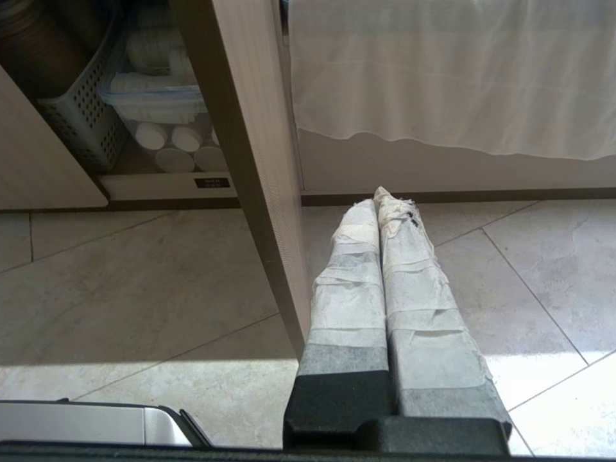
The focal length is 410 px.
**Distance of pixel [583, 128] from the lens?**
approx. 71.4 cm

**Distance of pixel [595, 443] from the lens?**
approx. 65.3 cm

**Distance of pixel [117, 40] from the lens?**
approx. 86.9 cm

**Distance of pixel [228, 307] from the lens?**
approx. 85.0 cm

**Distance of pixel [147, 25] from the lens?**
approx. 89.0 cm

